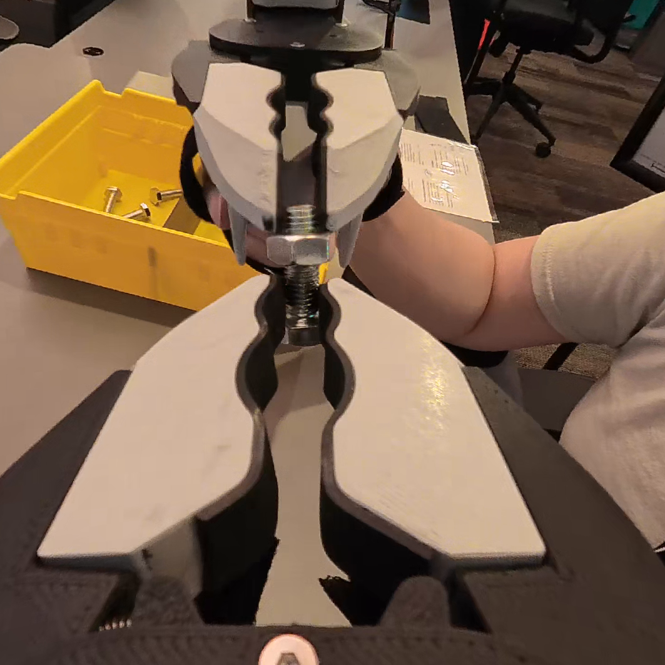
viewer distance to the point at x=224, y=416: 8cm
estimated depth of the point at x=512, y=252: 45cm
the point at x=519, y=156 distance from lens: 244cm
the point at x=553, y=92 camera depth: 307cm
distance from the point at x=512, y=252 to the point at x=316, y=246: 36cm
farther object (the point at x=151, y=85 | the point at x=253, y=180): the point at x=151, y=85
